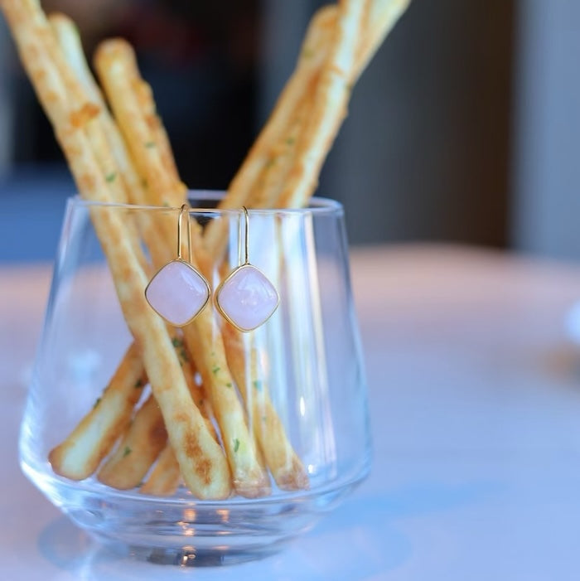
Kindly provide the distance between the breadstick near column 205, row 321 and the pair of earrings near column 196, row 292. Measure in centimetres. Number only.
1.6
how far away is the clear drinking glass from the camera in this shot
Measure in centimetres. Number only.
39.3
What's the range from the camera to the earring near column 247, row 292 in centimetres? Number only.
37.5
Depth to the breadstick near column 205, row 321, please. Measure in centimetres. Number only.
38.9
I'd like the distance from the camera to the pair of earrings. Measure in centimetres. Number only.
37.5
